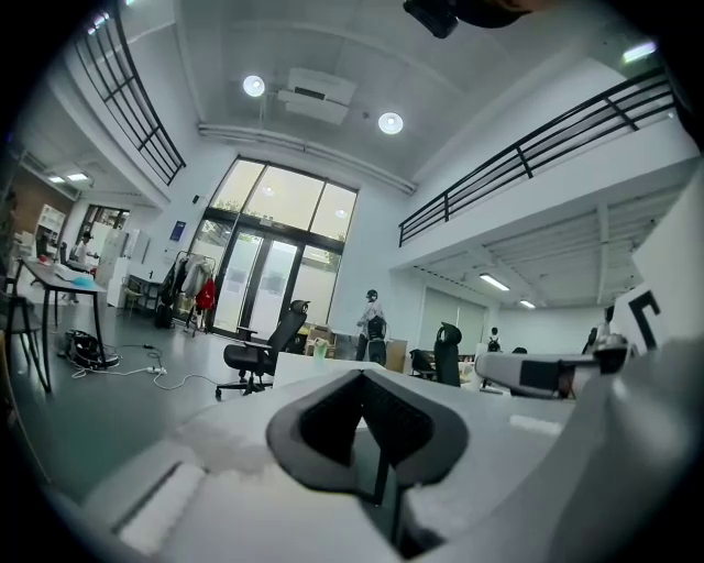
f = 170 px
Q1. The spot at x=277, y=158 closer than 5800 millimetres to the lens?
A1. Yes

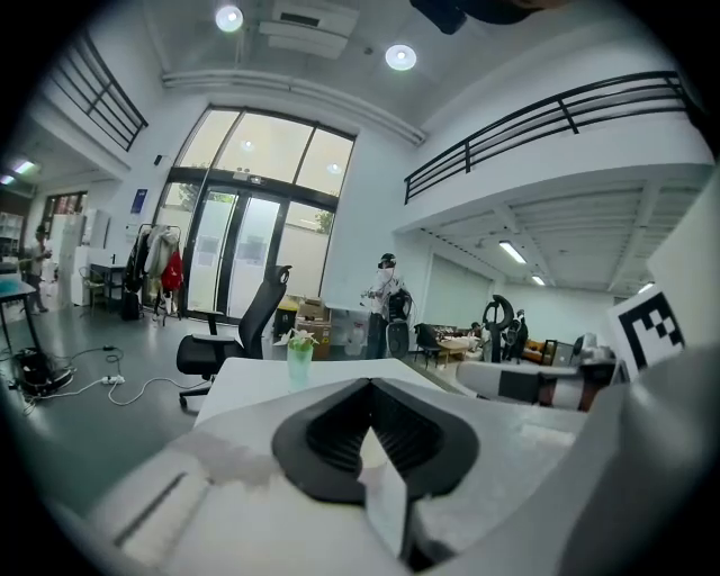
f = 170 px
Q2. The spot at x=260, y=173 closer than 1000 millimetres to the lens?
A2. No

